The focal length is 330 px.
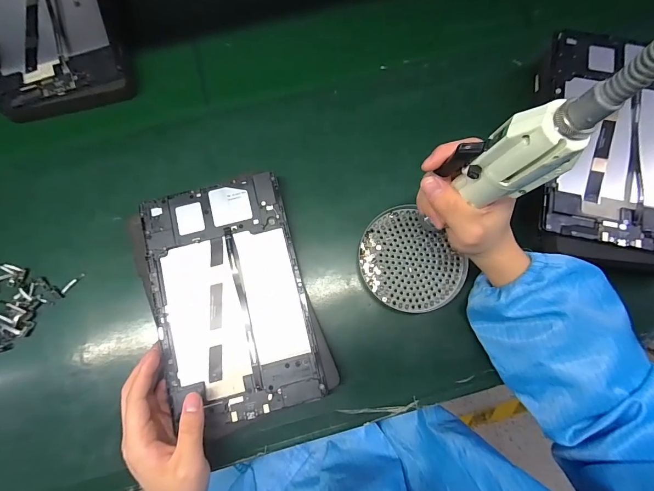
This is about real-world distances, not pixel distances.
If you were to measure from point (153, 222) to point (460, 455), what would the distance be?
394 mm

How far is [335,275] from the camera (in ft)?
1.228

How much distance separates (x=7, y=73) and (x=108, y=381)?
395mm

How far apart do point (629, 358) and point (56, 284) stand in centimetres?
56.7

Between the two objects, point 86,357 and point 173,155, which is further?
point 173,155

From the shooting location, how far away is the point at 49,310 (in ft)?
1.197

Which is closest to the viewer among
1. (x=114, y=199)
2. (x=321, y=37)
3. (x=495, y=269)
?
(x=495, y=269)

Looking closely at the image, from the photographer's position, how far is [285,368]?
1.078 feet

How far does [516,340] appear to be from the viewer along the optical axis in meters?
0.313

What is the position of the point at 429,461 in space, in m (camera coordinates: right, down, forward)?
(0.114, 0.240, 0.372)

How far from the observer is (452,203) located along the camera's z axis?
256mm

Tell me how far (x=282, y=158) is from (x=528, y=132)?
283mm

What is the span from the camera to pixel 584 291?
0.970ft

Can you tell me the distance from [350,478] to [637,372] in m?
0.297

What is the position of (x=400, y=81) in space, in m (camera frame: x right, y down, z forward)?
(0.092, -0.207, 0.419)

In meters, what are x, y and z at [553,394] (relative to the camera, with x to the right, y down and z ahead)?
(0.204, 0.134, 0.300)

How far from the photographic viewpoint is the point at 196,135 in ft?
1.367

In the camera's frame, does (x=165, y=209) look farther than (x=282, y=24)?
No

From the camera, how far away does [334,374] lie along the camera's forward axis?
1.092 feet

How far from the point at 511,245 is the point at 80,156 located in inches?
19.46

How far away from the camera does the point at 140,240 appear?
1.160 ft

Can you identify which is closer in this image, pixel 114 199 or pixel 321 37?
pixel 114 199

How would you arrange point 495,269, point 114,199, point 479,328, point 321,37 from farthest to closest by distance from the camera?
point 321,37
point 114,199
point 479,328
point 495,269
